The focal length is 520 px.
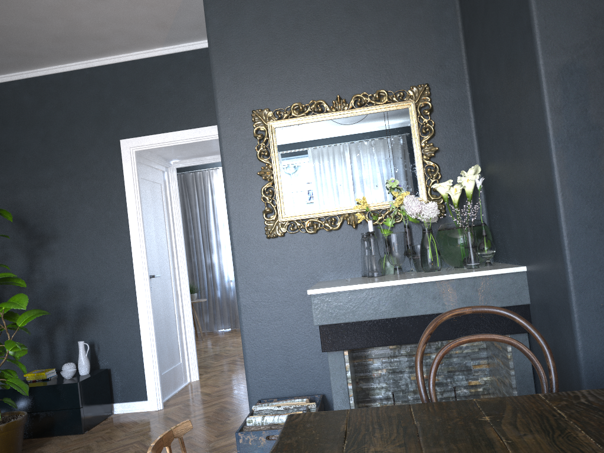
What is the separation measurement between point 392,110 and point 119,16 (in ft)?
7.13

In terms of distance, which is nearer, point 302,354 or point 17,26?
point 302,354

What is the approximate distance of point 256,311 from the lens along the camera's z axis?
311 centimetres

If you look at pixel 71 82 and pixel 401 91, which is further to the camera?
pixel 71 82

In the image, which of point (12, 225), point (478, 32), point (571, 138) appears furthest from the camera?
point (12, 225)

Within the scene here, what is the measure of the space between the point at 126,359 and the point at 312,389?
204 cm

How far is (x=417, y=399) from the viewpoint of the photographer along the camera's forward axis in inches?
116

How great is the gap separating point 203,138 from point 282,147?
4.76 ft

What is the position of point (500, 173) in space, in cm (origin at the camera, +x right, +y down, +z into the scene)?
(98, -30, 258)

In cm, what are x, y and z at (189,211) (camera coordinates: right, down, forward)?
(-197, -41, 912)

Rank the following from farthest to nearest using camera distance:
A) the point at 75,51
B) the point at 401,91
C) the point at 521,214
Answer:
1. the point at 75,51
2. the point at 401,91
3. the point at 521,214

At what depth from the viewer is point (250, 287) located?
3.12 meters

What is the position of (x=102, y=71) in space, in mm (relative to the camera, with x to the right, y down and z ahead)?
(-1705, -1398, 4479)

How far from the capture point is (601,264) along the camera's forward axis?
6.06ft

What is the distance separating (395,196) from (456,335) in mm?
900

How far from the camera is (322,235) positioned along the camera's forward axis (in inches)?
121

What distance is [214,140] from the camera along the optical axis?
4636 mm

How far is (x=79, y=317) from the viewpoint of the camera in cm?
446

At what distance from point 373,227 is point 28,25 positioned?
289cm

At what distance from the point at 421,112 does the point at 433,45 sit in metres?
0.40

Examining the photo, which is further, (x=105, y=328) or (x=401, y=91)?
(x=105, y=328)

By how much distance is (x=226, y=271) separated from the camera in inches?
354

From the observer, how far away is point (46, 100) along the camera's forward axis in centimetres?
454
